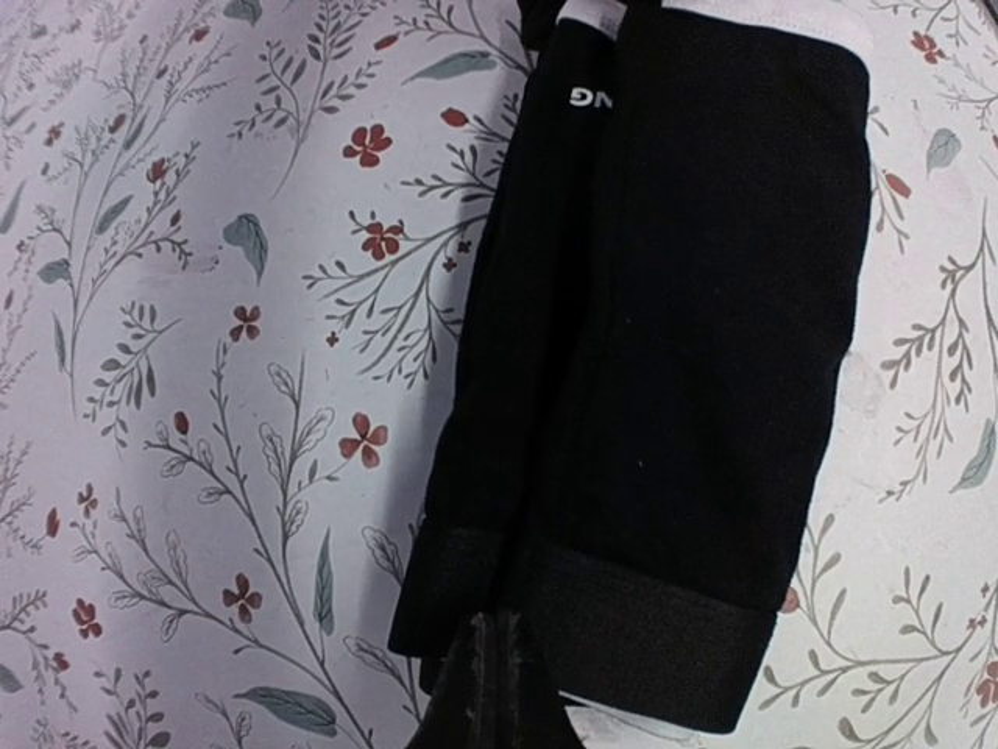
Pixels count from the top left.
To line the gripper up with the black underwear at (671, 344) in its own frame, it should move 4cm right and 4cm up.
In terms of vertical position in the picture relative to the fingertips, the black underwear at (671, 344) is further up.
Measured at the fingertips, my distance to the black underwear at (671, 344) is 7cm.
